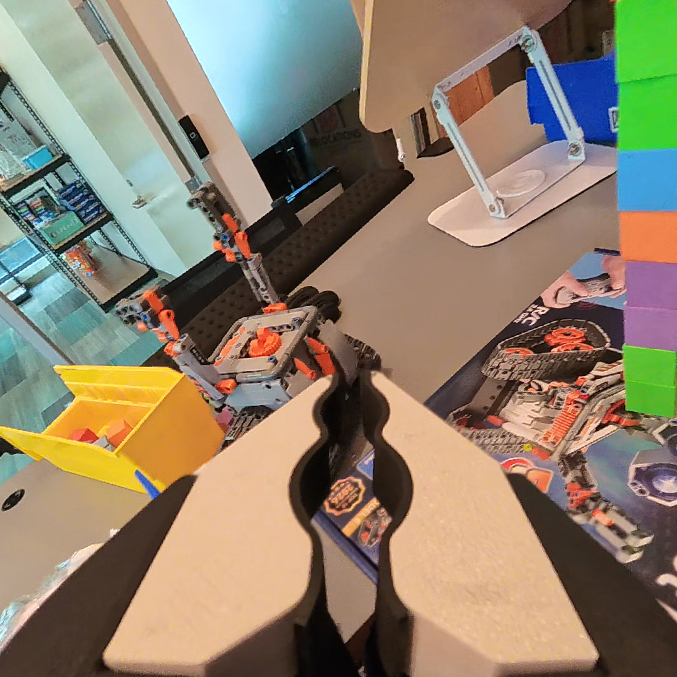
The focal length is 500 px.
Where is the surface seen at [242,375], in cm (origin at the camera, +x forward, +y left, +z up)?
(40.3, 7.6, -3.6)

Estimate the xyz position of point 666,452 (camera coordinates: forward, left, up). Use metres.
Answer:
(0.256, -0.178, -0.064)

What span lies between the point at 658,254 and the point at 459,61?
1.575ft

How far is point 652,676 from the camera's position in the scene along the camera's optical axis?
53mm

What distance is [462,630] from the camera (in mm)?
60

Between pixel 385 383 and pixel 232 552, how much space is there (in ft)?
0.20

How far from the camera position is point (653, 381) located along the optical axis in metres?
0.27

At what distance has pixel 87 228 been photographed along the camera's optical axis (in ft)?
15.50

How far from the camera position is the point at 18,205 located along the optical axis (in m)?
5.14

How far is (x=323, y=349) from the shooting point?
16.90 inches

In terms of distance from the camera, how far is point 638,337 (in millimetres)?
257

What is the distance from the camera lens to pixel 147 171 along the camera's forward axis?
8.655 feet

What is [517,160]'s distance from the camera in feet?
2.60

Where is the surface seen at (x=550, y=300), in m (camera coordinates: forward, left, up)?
(0.403, -0.170, 0.024)
